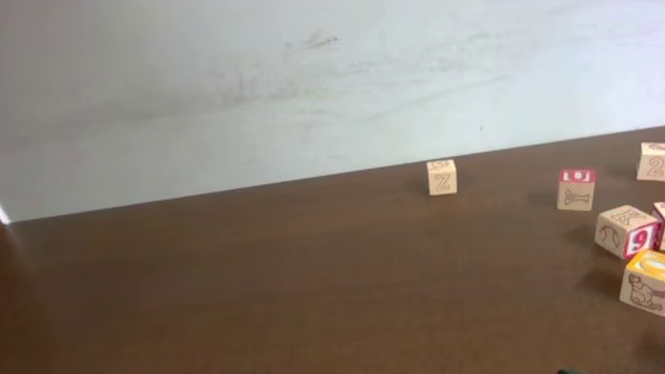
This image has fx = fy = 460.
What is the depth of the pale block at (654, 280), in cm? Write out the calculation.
True span ~ 3.9 cm
Endpoints: (645, 308), (663, 255)
Apparent span = sqrt((663 - 645)**2 + (308 - 255)**2) = 56 px
Depth = focal length * true span / apparent span = 460 * 3.9 / 56 = 32.0 cm
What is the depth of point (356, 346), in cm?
33.6
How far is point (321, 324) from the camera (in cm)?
36.5
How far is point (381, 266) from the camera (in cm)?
41.8
